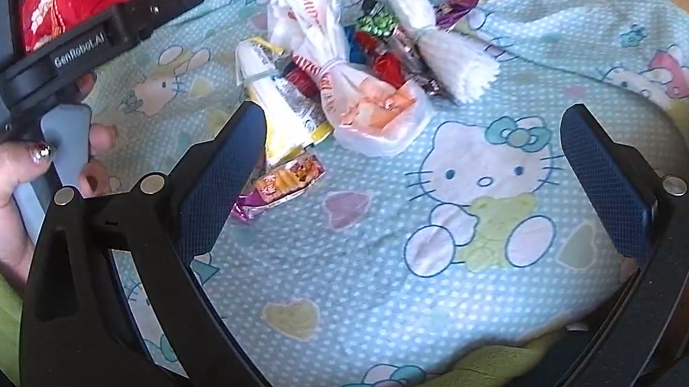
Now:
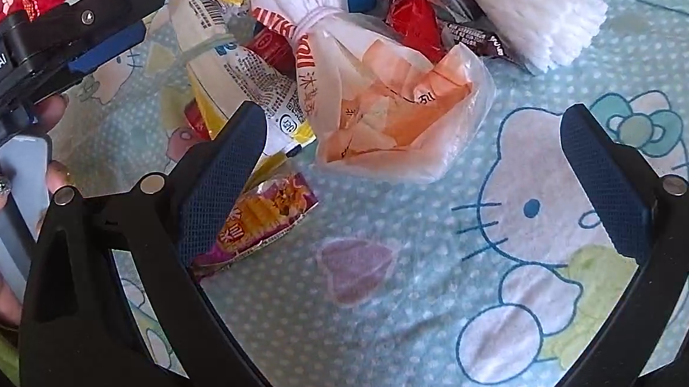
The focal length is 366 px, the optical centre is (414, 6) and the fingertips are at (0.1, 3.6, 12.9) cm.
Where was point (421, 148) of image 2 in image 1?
[387, 131]
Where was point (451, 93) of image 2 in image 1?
[405, 103]
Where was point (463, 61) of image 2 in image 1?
[411, 87]
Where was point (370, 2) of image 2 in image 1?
[362, 57]
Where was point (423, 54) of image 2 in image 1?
[392, 85]
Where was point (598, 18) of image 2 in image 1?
[493, 71]
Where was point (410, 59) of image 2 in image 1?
[385, 87]
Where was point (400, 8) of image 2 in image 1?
[380, 62]
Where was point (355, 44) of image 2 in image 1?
[355, 79]
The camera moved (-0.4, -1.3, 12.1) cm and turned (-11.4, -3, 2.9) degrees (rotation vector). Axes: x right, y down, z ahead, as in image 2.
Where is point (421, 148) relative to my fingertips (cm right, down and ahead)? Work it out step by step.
In image 1: (387, 131)
Lens distortion: small
Corrected for the turn = (387, 131) rotated by (11.4, 3, -2.9) degrees = (411, 54)
Shift in y = 54 - 148 = -94 px
Pixels from centre = 54 - 6 = 48 px
Depth = (focal length * move down - pixels from centre * move ahead) / shift = (366 * (-1.3) - 48 * 12.1) / (-94) = (-475.8 - 580.8) / (-94) = -1056.6 / (-94) = 11.2 cm
Right of the camera ≈ 0.3 cm
Down from the camera ≈ 4.6 cm
From the fingertips = (right, down, depth) - fingertips = (0.3, 4.6, 11.2) - (0.1, 3.6, 12.9) = (0.2, 1.0, -1.7) cm
Between the fingers? yes
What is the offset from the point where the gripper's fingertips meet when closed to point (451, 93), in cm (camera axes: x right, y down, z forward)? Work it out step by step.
In image 1: (405, 103)
Lens distortion: small
Corrected for the turn = (405, 103) rotated by (11.4, 3, -2.9) degrees = (427, 28)
Shift in y = 28 - 93 = -65 px
Pixels from centre = 28 - 6 = 22 px
Depth = (focal length * move down - pixels from centre * move ahead) / shift = (366 * (-1.3) - 22 * 12.1) / (-65) = (-475.8 - 266.2) / (-65) = -742 / (-65) = 11.4 cm
Right of the camera = (x - centre x) * depth / focal length = (451 - 414) * 11.4 / 366 = 1.2 cm
Down from the camera = (y - centre y) * depth / focal length = (93 - 6) * 11.4 / 366 = 2.7 cm
From the fingertips = (right, down, depth) - fingertips = (1.2, 2.7, 11.4) - (0.1, 3.6, 12.9) = (1.1, -0.9, -1.5) cm
Between the fingers? maybe
